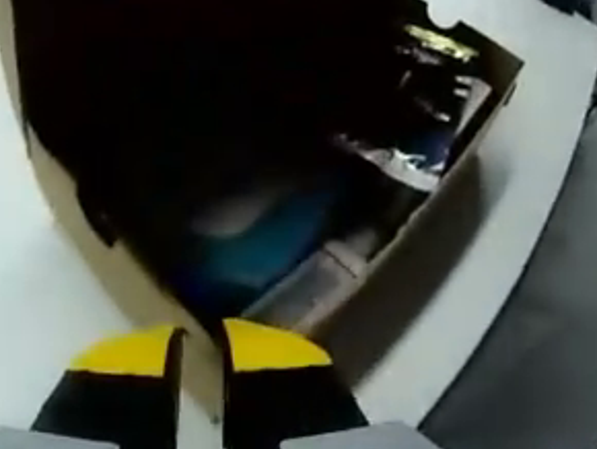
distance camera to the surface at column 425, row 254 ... 27.8 cm.
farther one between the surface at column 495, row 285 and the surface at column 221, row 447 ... The surface at column 495, row 285.
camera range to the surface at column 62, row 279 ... 21.2 cm.
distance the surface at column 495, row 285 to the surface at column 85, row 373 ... 26.4 cm.
